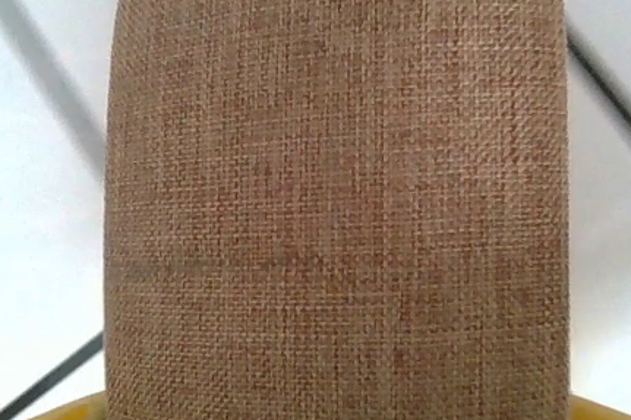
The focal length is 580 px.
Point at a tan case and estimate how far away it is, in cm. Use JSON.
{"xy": [334, 150], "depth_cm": 6.3}
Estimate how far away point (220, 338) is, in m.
0.066
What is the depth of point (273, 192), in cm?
6.4
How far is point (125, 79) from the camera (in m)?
0.073
